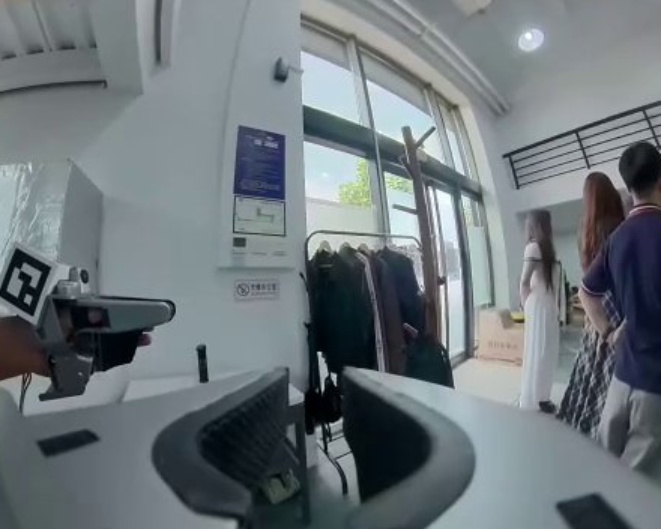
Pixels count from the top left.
the backpack at (430, 364) distance from the spot at (247, 305): 91.3 cm
shallower of the spot at (247, 305) and the coat rack pole at (427, 239): The coat rack pole at (427, 239)
extra depth of the spot at (397, 102) over the spot at (238, 110): 160.4 cm
farthest of the spot at (311, 53) and the backpack at (430, 364): The spot at (311, 53)
Distance (the spot at (175, 377), the coat rack pole at (427, 239)): 123.7 cm
